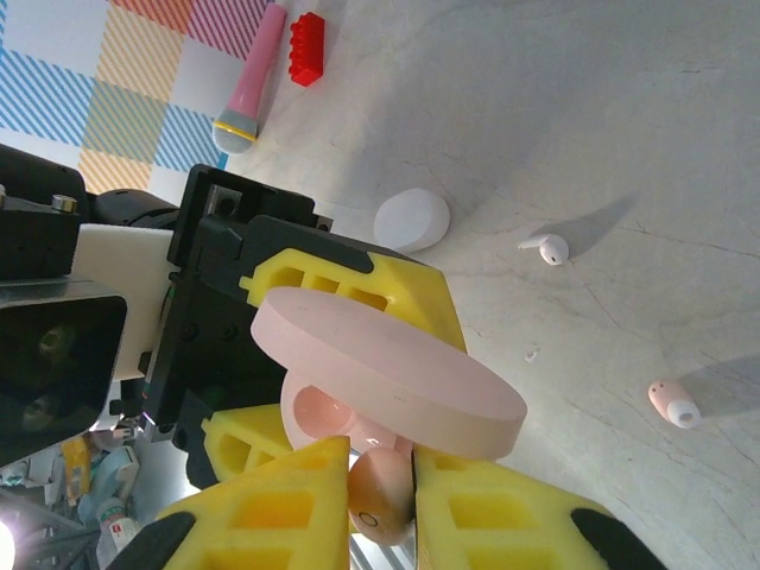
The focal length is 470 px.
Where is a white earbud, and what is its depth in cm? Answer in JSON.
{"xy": [552, 248], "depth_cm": 26.3}
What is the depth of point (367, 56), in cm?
42.3
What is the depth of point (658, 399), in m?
0.21
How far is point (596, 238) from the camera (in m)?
0.26
